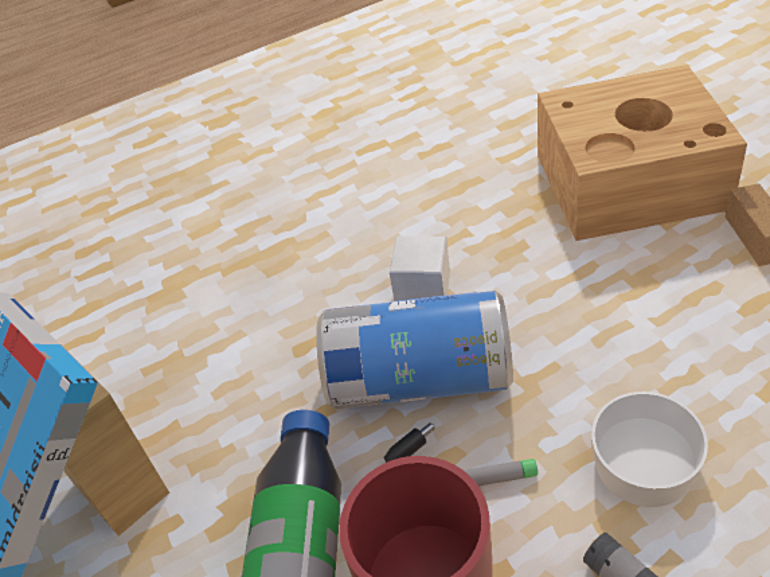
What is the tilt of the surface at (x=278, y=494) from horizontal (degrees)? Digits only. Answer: 11
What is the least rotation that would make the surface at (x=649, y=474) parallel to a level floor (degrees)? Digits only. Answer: 0
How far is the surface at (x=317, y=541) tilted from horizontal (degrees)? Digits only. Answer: 48
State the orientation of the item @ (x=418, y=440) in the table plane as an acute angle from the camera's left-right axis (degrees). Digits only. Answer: 40
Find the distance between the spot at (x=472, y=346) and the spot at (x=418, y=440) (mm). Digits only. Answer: 70
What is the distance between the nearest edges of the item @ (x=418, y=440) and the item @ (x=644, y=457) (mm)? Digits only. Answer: 100
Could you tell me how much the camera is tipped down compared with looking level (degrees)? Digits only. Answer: 47
